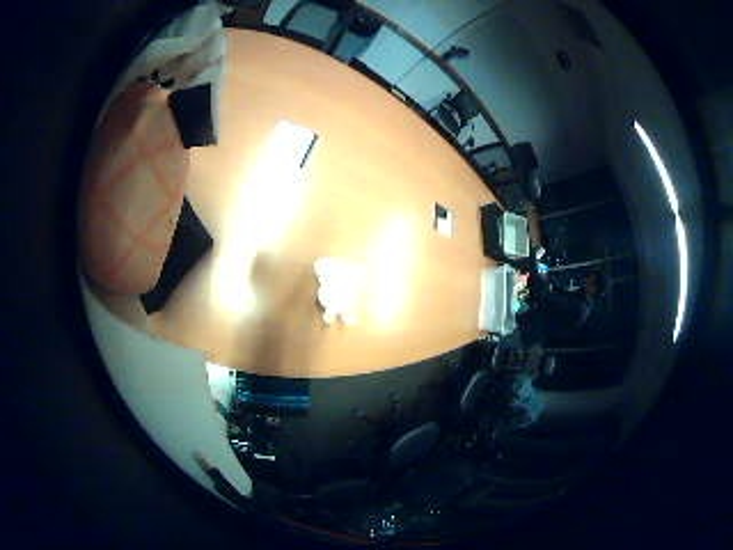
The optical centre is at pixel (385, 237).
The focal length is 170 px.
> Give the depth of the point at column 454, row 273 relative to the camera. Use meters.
0.891 metres.
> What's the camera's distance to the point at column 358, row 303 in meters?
0.534 metres.
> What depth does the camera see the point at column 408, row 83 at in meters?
2.023 metres.
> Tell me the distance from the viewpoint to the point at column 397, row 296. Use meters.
0.631 metres.
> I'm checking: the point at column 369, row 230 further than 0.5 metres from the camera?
Yep.
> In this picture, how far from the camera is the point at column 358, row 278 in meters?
0.501 metres.
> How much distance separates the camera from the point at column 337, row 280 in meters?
0.457 metres.
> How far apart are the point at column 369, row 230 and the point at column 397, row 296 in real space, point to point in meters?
0.273 metres.
